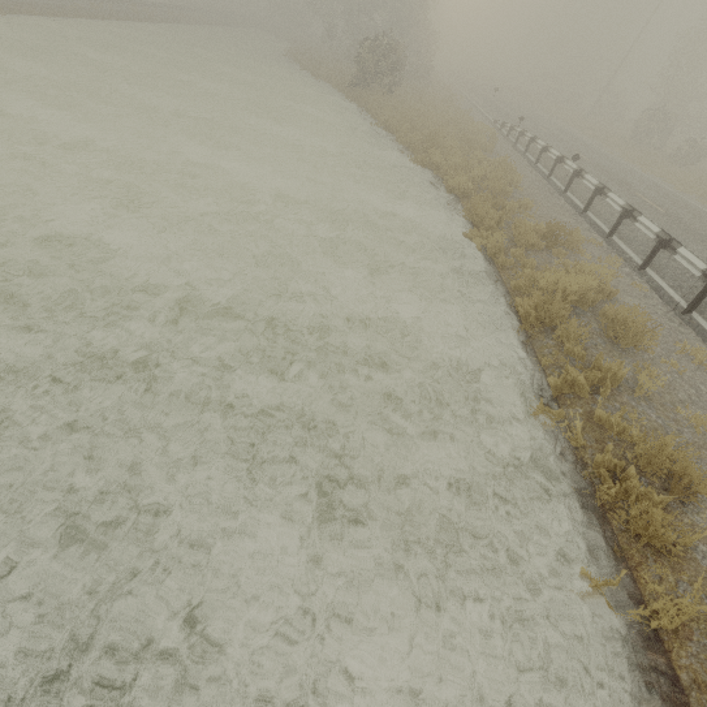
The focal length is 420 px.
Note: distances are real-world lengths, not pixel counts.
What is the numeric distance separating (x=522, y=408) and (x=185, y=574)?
4771mm

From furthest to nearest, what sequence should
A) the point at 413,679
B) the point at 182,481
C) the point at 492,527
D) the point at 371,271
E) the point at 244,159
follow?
the point at 244,159 > the point at 371,271 > the point at 492,527 > the point at 182,481 > the point at 413,679

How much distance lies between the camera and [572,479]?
517 centimetres

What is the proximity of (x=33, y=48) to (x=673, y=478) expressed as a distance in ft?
88.9

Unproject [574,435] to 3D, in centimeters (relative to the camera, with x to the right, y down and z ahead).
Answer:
(279, 103, 540)

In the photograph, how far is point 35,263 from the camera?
258 inches

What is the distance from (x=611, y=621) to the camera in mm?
4013

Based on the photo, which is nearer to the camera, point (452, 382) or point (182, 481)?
point (182, 481)

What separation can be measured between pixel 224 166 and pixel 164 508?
10491mm

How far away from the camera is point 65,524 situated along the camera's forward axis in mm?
3759

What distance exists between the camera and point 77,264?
6.75 m

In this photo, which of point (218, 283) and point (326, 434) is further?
point (218, 283)

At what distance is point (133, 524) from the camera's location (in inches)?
153

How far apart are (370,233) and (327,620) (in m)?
8.26

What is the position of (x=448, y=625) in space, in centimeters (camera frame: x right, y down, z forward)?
(84, 241, 382)

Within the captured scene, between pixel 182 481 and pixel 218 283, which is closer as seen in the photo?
pixel 182 481

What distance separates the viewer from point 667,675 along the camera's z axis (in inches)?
144

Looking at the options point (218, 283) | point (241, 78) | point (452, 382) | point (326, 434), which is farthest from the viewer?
point (241, 78)

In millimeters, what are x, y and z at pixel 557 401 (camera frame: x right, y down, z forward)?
(2935, 681, 6128)

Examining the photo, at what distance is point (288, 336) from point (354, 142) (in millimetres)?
13020
